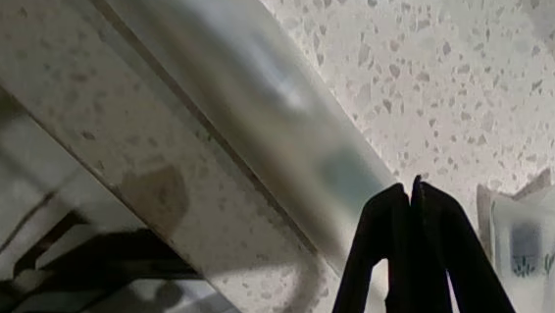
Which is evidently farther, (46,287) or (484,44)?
(46,287)

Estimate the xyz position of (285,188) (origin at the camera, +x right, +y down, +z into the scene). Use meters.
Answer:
(0.003, 0.011, 0.209)

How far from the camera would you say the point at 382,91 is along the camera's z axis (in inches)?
8.70

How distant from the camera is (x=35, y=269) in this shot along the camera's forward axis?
1089 mm

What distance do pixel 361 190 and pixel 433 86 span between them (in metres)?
0.05

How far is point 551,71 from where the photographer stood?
0.24 m

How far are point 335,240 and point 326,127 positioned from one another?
1.54 inches

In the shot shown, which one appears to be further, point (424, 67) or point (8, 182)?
point (8, 182)

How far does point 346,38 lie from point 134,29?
66 millimetres

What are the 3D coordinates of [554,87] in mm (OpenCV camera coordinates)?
(106, -27, 238)

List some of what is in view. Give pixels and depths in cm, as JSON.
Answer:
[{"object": "long packet", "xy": [239, 73], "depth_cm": 19.7}]

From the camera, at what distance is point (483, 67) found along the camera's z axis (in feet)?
0.75

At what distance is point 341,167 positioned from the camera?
0.21 metres

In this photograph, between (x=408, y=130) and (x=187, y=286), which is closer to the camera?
(x=408, y=130)

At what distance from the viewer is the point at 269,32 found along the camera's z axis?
0.648 ft

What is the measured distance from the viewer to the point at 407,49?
0.725 ft

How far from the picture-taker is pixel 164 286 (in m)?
0.88
